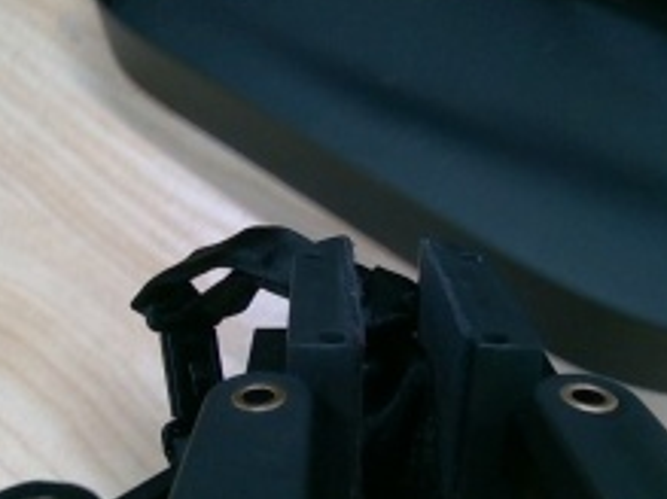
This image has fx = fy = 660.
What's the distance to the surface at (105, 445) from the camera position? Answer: 15.9 cm.
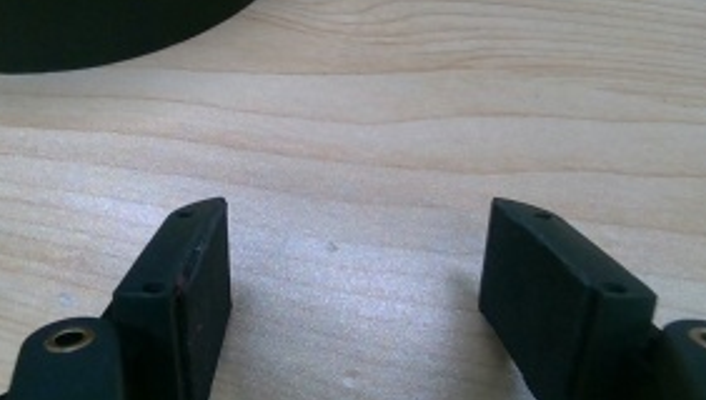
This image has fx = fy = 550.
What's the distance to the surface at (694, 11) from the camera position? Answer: 16.2 cm.
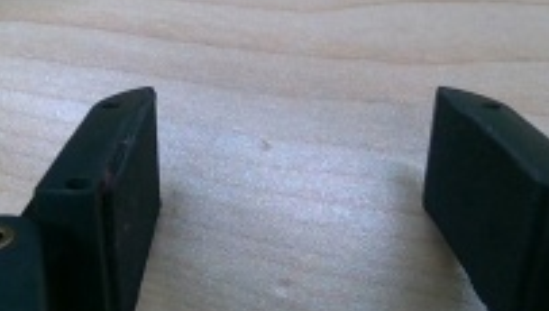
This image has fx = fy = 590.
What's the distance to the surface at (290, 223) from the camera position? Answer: 11.0 cm.
